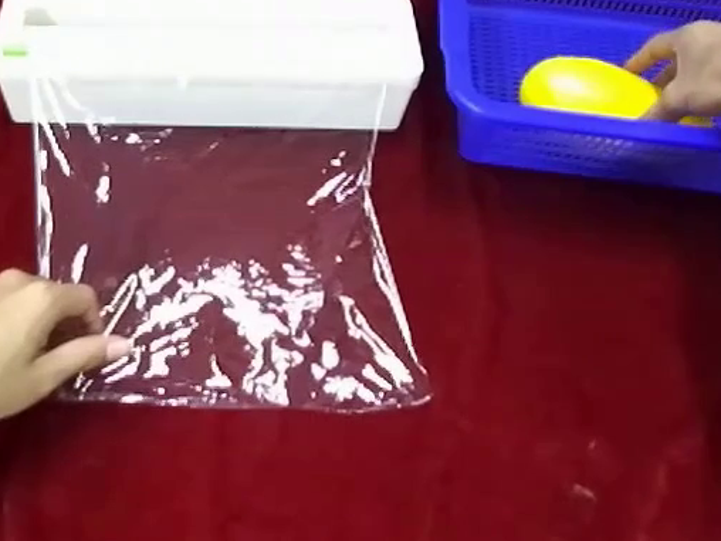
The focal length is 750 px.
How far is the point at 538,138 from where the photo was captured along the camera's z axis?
0.594m

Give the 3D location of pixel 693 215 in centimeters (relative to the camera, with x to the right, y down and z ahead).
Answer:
(25.8, -4.7, 66.2)

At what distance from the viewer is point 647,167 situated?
2.048 feet

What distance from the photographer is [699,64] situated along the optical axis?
0.557 metres

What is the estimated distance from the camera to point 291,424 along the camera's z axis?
0.511 metres

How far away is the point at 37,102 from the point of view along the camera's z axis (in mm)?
526

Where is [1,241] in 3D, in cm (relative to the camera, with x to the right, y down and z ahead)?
(-27.5, -2.0, 53.8)

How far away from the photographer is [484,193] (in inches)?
25.18

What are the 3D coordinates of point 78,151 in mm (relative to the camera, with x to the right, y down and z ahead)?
(-211, -89, 533)

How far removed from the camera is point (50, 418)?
0.480m

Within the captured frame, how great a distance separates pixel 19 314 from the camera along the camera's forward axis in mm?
401

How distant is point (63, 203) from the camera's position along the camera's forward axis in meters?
0.524
